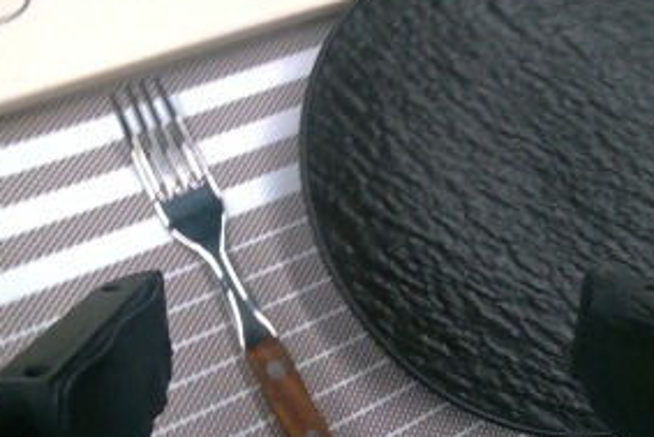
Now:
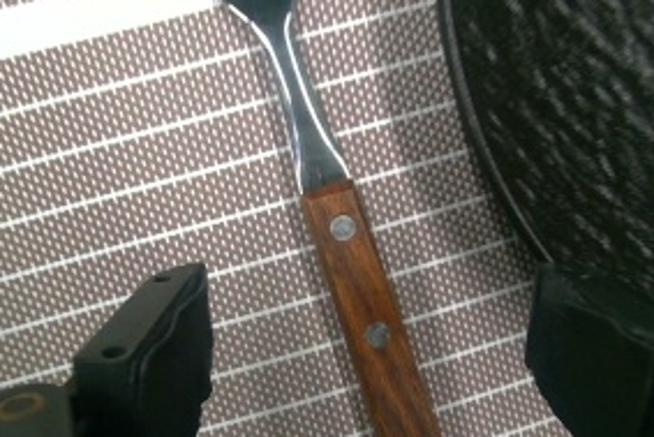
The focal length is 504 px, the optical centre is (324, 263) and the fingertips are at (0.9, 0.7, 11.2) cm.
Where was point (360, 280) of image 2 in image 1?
[293, 403]
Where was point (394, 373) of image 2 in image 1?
out of view
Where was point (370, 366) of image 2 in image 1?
out of view
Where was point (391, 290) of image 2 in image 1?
[318, 408]
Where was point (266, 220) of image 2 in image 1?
[224, 373]
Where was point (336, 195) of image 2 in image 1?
[269, 349]
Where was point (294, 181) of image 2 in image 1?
[239, 343]
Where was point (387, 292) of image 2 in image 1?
[313, 409]
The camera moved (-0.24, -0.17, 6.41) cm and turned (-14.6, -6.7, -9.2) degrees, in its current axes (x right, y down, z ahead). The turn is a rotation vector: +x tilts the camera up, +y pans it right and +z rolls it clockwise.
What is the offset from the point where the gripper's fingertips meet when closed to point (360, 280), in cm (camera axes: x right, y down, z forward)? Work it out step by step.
Match in image 1: (293, 403)
Lens distortion: small
With the camera's turn undone = (293, 403) rotated by (14.6, 6.7, 9.2) degrees = (341, 270)
Parallax in x = 341 - 360 = -19 px
Pixels from centre = 341 - 324 = 17 px
Depth = (focal length * move right - pixels from centre * move ahead) / parallax = (504 * (-0.24) - 17 * 6.41) / (-19) = (-120.96 - 108.97) / (-19) = -229.93 / (-19) = 12.1 cm
Right of the camera = (x - centre x) * depth / focal length = (360 - 324) * 12.1 / 504 = 0.9 cm
Down from the camera = (y - centre y) * depth / focal length = (280 - 263) * 12.1 / 504 = 0.4 cm
Offset = (right, down, depth) - fingertips = (0.9, 0.4, 12.1) - (0.9, 0.7, 11.2) = (0.0, -0.3, 0.9) cm
Would the fingertips close on that exact spot? maybe
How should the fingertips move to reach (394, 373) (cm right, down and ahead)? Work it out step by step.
Match in image 1: out of view, so can't triangulate
Depth by eye ~ 12.7 cm
Right of the camera = (x - centre x) * depth / focal length = (394 - 324) * 12.7 / 504 = 1.8 cm
Down from the camera = (y - centre y) * depth / focal length = (373 - 263) * 12.7 / 504 = 2.8 cm
Offset = (right, down, depth) - fingertips = (1.8, 2.8, 12.7) - (0.9, 0.7, 11.2) = (0.9, 2.1, 1.5) cm
Would the fingertips close on that exact spot? no
